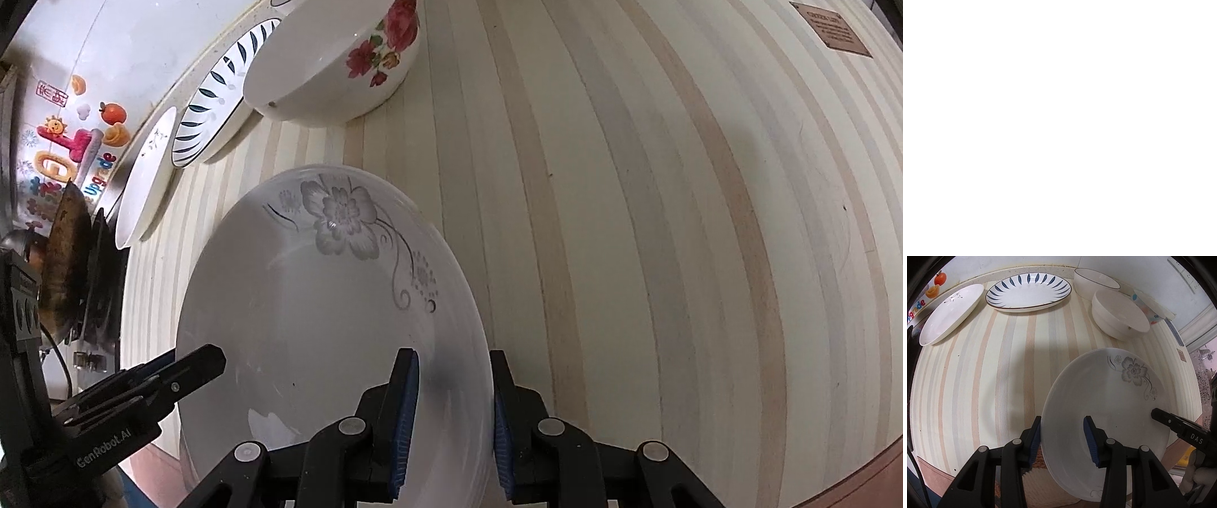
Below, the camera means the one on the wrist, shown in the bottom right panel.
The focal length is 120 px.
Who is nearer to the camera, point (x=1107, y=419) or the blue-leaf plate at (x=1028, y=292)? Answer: Point (x=1107, y=419).
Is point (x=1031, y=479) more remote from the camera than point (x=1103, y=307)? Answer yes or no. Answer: No.
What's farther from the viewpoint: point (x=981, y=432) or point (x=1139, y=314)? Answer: Point (x=1139, y=314).
